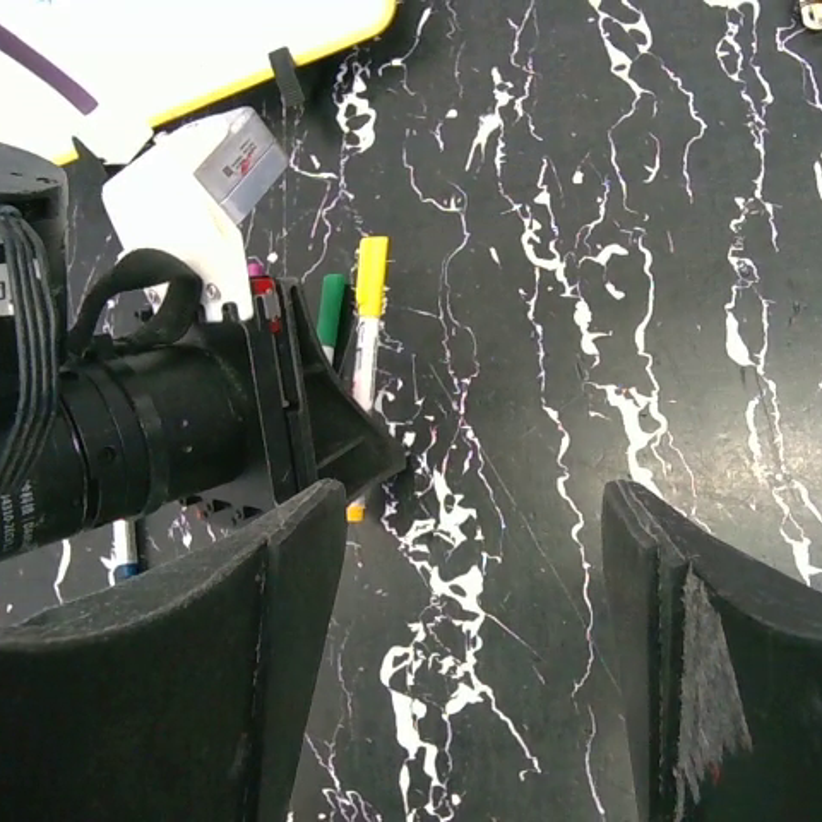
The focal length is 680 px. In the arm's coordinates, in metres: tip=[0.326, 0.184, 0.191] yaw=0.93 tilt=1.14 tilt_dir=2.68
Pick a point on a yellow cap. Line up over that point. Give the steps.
Yellow cap: pixel (374, 247)
Going straight down, the gripper lands at: (617, 534)
Gap right in the image ≈ -0.117 m
Gap up in the image ≈ 0.151 m
Image right, in the arm's axes = (cos(yaw), sin(yaw)) = (cos(0.93), sin(0.93)) = (0.598, 0.802)
Image up, in the arm's axes = (-sin(yaw), cos(yaw)) = (-0.802, 0.598)
Move = gap right · image right + gap up · image up = -0.117 · (0.598, 0.802) + 0.151 · (-0.802, 0.598) = (-0.191, -0.004) m
New position = tip + move = (0.326, 0.184) + (-0.191, -0.004) = (0.135, 0.180) m
Length of the move = √((-0.191)² + (-0.004)²) = 0.191 m
Lined up already (within 0.02 m)? 0.191 ≥ 0.02, so no
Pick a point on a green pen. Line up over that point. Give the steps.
Green pen: pixel (334, 283)
Going straight down, the gripper lands at: (617, 534)
Gap right in the image ≈ -0.150 m
Gap up in the image ≈ 0.141 m
Image right, in the arm's axes = (cos(yaw), sin(yaw)) = (cos(0.93), sin(0.93)) = (0.598, 0.802)
Image up, in the arm's axes = (-sin(yaw), cos(yaw)) = (-0.802, 0.598)
Move = gap right · image right + gap up · image up = -0.150 · (0.598, 0.802) + 0.141 · (-0.802, 0.598) = (-0.203, -0.036) m
New position = tip + move = (0.326, 0.184) + (-0.203, -0.036) = (0.123, 0.148) m
Length of the move = √((-0.203)² + (-0.036)²) = 0.206 m
Lined up already (within 0.02 m)? 0.206 ≥ 0.02, so no
